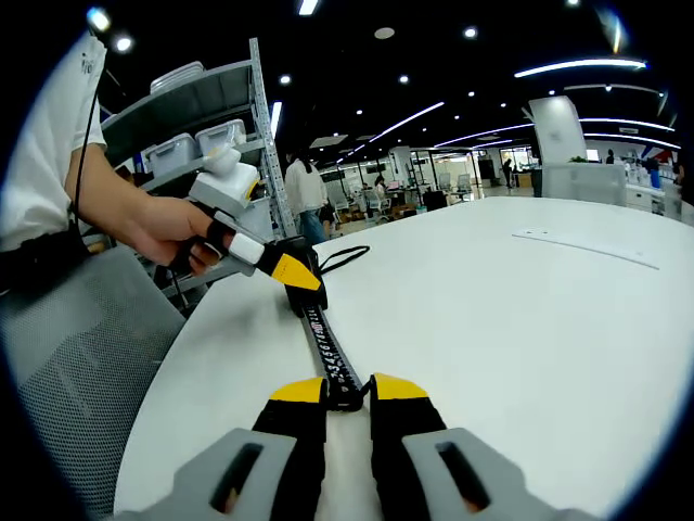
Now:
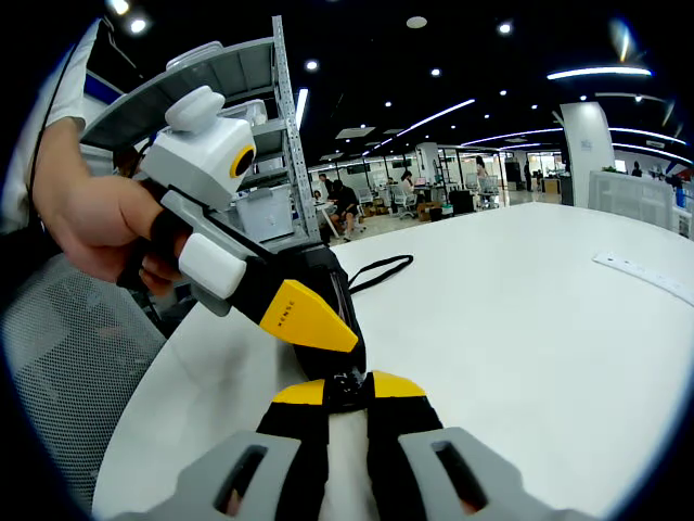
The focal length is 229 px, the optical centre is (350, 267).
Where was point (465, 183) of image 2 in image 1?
[439, 184]
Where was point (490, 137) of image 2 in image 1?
[462, 137]
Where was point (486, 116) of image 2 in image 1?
[456, 117]
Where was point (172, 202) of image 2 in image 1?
[221, 217]
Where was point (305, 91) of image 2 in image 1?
[279, 104]
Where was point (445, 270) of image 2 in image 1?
[388, 252]
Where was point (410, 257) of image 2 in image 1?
[365, 247]
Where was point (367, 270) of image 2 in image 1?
[335, 256]
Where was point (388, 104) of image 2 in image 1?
[359, 112]
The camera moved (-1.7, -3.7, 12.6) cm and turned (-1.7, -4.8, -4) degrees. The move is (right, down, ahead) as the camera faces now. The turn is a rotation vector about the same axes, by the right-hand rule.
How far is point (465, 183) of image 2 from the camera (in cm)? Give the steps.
In image 1: (439, 184)
Lens distortion: too large to triangulate
Depth by eye: about 480.1 cm
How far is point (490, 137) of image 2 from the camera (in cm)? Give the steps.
In image 1: (462, 137)
Lens distortion: too large to triangulate
Depth by eye: about 466.7 cm
